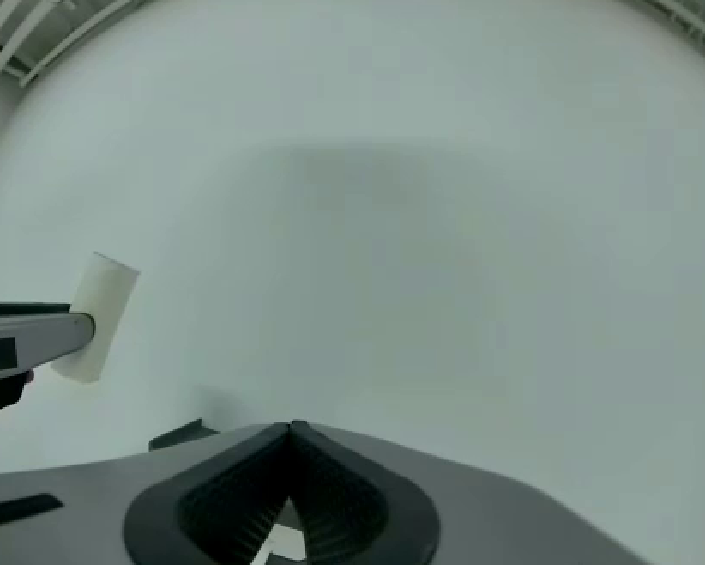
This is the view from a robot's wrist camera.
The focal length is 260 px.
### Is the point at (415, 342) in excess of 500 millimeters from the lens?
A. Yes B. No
B.

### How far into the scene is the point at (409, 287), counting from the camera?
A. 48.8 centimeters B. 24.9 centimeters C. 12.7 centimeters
B.

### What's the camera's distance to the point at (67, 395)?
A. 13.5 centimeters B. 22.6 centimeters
B.

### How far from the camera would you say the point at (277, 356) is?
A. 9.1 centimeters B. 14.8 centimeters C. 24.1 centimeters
C.

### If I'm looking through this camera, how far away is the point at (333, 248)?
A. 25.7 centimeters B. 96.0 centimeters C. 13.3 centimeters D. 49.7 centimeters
A.

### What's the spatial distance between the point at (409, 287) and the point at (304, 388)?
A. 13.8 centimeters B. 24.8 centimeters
A.

